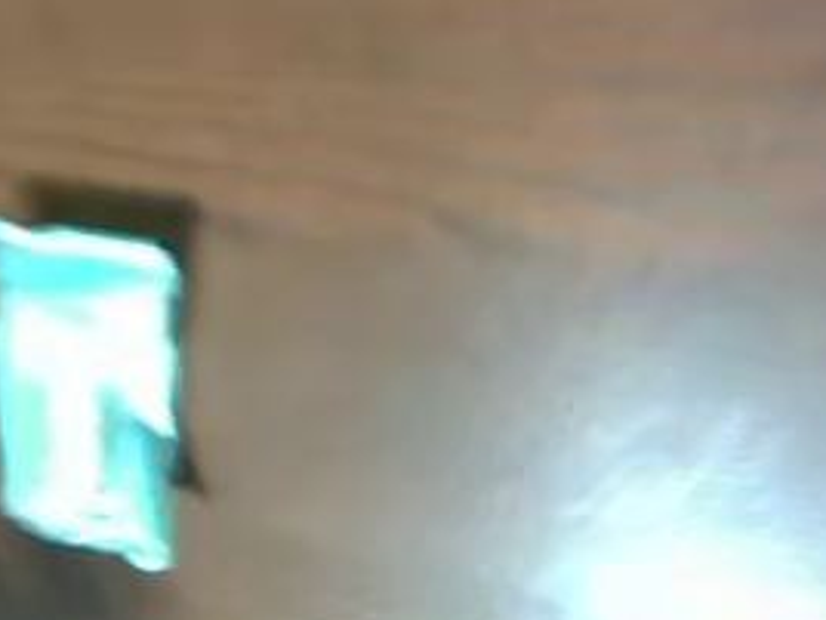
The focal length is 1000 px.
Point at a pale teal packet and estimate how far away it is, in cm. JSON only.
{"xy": [81, 285], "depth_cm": 35.1}
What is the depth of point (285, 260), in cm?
32.7
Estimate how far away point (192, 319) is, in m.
0.357
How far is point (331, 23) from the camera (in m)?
0.292
